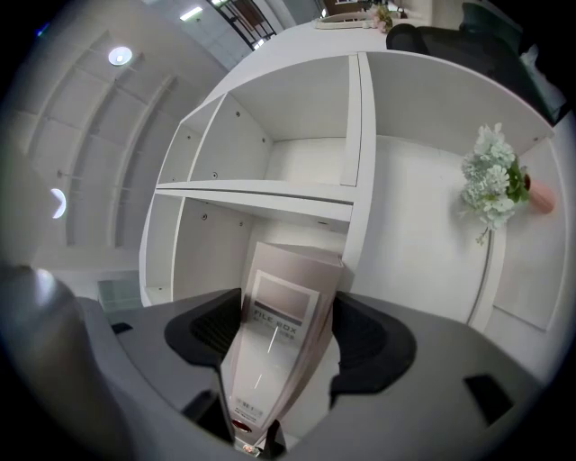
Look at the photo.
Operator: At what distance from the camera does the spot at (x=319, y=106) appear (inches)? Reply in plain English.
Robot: 10.6 inches or so.
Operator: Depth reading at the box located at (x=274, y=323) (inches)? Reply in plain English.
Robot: I'd say 2.9 inches.
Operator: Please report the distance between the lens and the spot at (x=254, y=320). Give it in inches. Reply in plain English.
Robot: Maybe 3.1 inches.
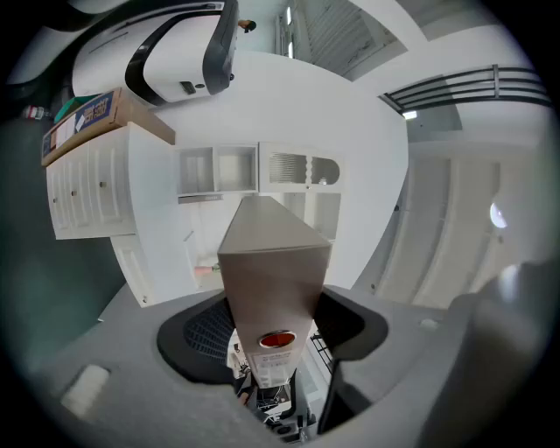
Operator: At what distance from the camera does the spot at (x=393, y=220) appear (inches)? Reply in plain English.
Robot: 133.4 inches or so.
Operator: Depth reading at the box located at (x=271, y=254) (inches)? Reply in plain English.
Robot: I'd say 2.5 inches.
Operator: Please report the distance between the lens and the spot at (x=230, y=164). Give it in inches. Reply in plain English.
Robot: Maybe 36.4 inches.
